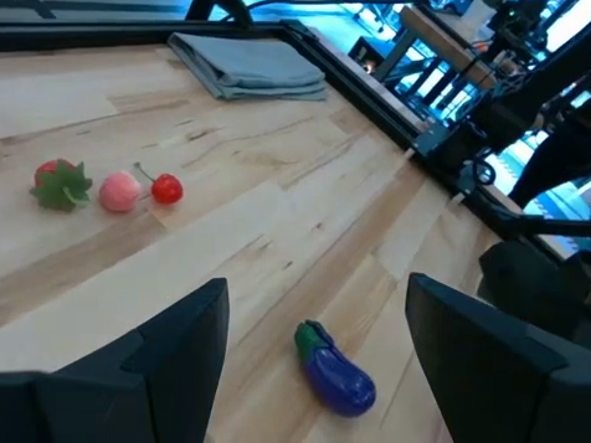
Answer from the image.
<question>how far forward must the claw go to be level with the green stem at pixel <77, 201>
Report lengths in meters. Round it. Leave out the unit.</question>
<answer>0.17</answer>
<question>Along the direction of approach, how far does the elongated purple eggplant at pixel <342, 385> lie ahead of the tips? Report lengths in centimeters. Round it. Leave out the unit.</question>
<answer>13</answer>
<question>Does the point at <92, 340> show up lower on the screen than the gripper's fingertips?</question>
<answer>yes</answer>
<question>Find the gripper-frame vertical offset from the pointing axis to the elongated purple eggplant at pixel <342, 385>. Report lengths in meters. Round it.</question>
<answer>down by 0.14</answer>
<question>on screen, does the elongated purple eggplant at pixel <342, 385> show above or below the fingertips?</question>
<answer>below</answer>
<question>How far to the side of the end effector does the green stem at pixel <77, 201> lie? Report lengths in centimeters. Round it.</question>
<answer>left by 15</answer>
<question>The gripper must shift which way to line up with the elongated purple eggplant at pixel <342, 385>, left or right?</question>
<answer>right</answer>
